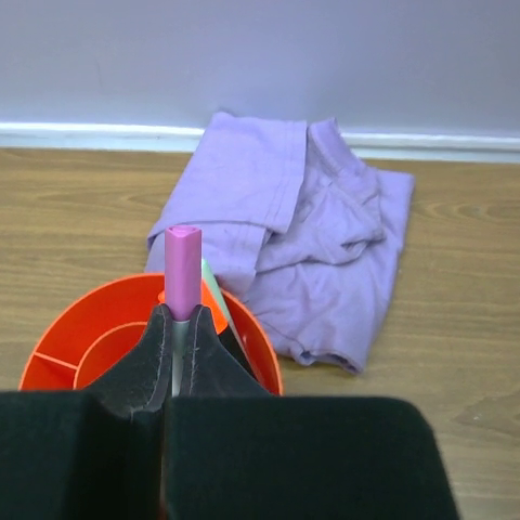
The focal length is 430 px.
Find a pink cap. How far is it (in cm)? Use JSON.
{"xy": [183, 259], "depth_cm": 14.0}
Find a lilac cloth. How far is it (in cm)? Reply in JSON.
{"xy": [313, 232], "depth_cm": 34.6}
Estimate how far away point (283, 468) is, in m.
0.031
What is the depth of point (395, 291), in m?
0.345
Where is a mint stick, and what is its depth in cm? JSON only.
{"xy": [216, 296], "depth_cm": 22.8}
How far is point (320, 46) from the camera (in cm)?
37.3
